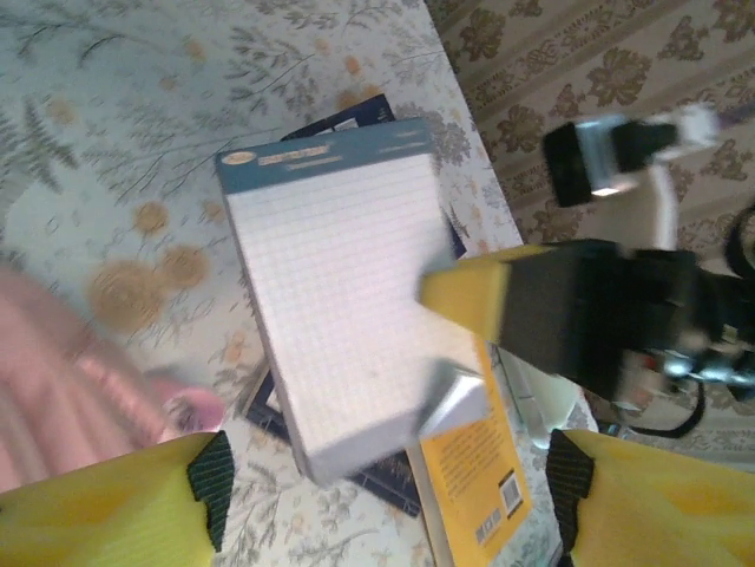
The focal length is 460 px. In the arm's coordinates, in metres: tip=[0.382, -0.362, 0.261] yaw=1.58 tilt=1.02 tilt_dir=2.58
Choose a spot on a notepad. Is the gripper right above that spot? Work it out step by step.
Notepad: at (348, 295)
Going straight down, the gripper lands at: (116, 453)
Error right in the image ≈ 0.047 m
Error up in the image ≈ 0.065 m
Image right, in the arm's axes = (cos(yaw), sin(yaw)) = (cos(1.58), sin(1.58)) = (-0.009, 1.000)
Image up, in the arm's axes = (-sin(yaw), cos(yaw)) = (-1.000, -0.009)
Move = error right × image right + error up × image up = 0.047 × (-0.009, 1.000) + 0.065 × (-1.000, -0.009) = (-0.065, 0.046) m
Target = tip + move = (0.382, -0.362) + (-0.065, 0.046) = (0.317, -0.316) m
Distance to move = √((-0.065)² + 0.046²) = 0.080 m
Lined up (within 0.02 m)? 0.080 ≥ 0.02, so no
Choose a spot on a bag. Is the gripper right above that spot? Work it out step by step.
Bag: at (47, 378)
Going straight down, the gripper lands at: (116, 453)
Error right in the image ≈ -0.047 m
Error up in the image ≈ 0.031 m
Image right, in the arm's axes = (cos(yaw), sin(yaw)) = (cos(1.58), sin(1.58)) = (-0.009, 1.000)
Image up, in the arm's axes = (-sin(yaw), cos(yaw)) = (-1.000, -0.009)
Move = error right × image right + error up × image up = -0.047 × (-0.009, 1.000) + 0.031 × (-1.000, -0.009) = (-0.031, -0.047) m
Target = tip + move = (0.382, -0.362) + (-0.031, -0.047) = (0.351, -0.409) m
Distance to move = √((-0.031)² + (-0.047)²) = 0.056 m
Lined up (within 0.02 m)? 0.056 ≥ 0.02, so no
